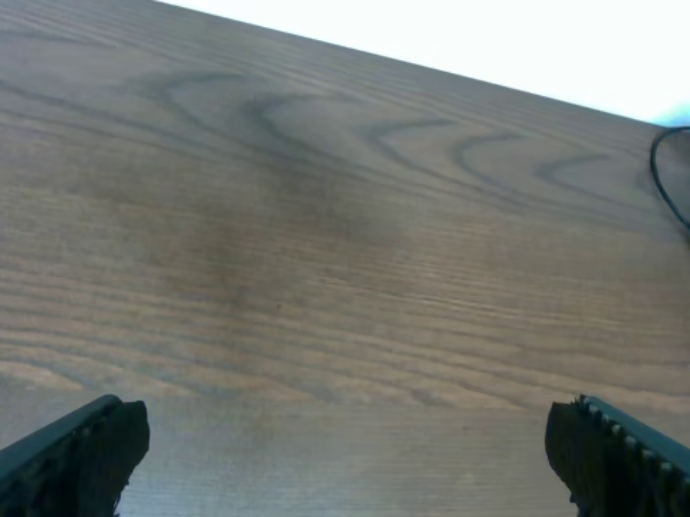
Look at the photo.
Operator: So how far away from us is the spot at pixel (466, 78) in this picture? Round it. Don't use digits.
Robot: Fifty-two centimetres
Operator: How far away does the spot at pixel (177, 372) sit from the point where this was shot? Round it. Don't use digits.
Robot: Thirty-four centimetres
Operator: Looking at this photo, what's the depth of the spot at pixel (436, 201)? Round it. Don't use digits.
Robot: Forty-five centimetres
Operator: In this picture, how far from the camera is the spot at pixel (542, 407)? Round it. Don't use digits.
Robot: Forty-one centimetres
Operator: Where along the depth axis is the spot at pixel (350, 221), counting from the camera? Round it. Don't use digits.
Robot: Forty-two centimetres
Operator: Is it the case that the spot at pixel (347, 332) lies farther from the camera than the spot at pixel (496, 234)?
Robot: No
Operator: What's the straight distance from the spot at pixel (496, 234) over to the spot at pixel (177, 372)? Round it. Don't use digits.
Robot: Thirty-one centimetres
